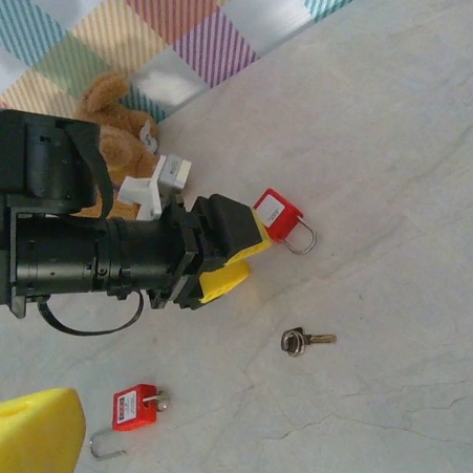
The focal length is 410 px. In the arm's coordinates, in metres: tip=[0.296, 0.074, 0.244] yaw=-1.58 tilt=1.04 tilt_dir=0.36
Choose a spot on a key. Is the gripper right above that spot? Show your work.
Key: pixel (305, 340)
Spot straight below the gripper: (470, 443)
Gap right in the image ≈ -0.118 m
Gap up in the image ≈ 0.087 m
Image right, in the arm's axes = (cos(yaw), sin(yaw)) = (cos(-1.58), sin(-1.58)) = (-0.009, -1.000)
Image up, in the arm's axes = (-sin(yaw), cos(yaw)) = (1.000, -0.009)
Move = gap right × image right + gap up × image up = -0.118 × (-0.009, -1.000) + 0.087 × (1.000, -0.009) = (0.088, 0.117) m
New position = tip + move = (0.296, 0.074) + (0.088, 0.117) = (0.384, 0.191) m
Distance to move = √(0.088² + 0.117²) = 0.146 m
Lined up (within 0.02 m)? 0.146 ≥ 0.02, so no
